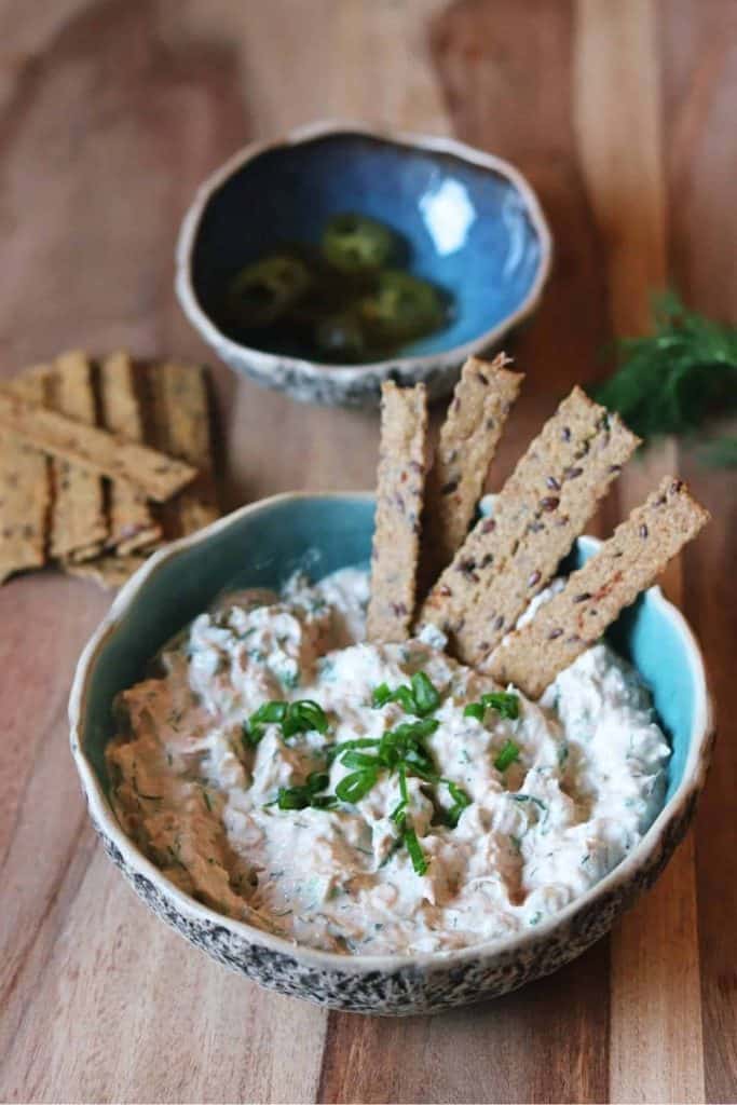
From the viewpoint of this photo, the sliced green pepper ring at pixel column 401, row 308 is 59.8 cm away.
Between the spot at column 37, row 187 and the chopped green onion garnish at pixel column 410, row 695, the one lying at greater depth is the spot at column 37, row 187.
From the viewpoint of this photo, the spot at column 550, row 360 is 60.1 cm away.
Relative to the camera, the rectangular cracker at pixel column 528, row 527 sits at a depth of 47.6 cm.
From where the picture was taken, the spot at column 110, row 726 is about 47.1 cm away.
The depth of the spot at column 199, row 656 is 47.7 cm.
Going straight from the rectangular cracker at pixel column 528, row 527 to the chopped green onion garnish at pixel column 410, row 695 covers 4.8 cm.
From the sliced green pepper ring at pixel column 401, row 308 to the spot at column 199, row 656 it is 16.1 cm.
